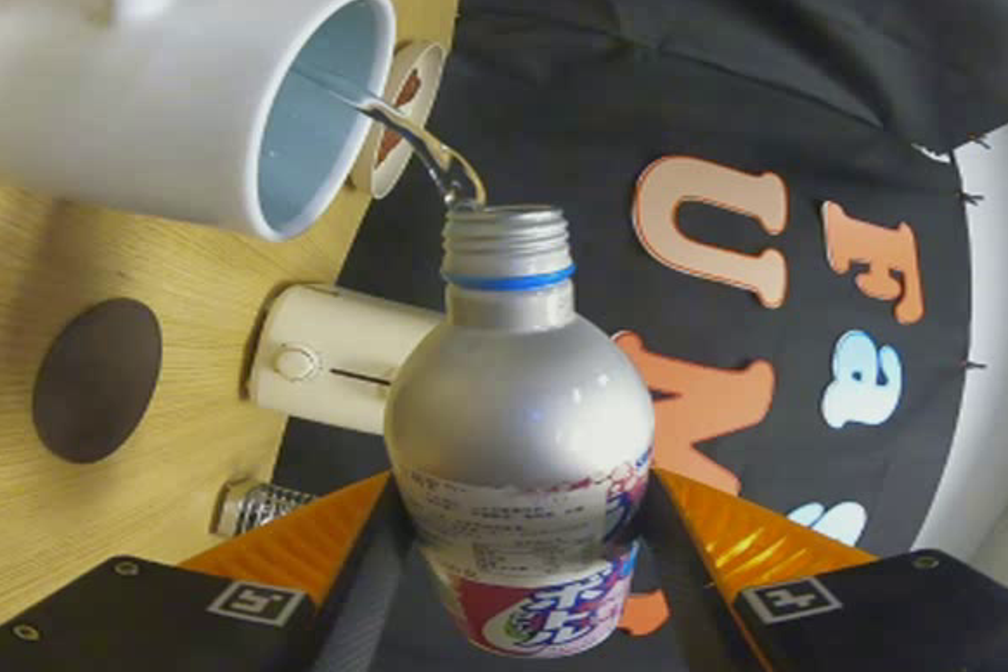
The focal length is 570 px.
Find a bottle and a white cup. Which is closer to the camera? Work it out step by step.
Bottle: at (522, 418), depth ≈ 10.6 cm
White cup: at (129, 97), depth ≈ 7.9 cm
Compare the depths: 7.9 < 10.6
Answer: white cup
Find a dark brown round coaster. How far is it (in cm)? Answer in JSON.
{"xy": [106, 354], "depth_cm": 19.5}
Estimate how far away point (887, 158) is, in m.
0.771
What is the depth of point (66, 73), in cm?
7.4
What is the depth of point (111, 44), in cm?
7.4
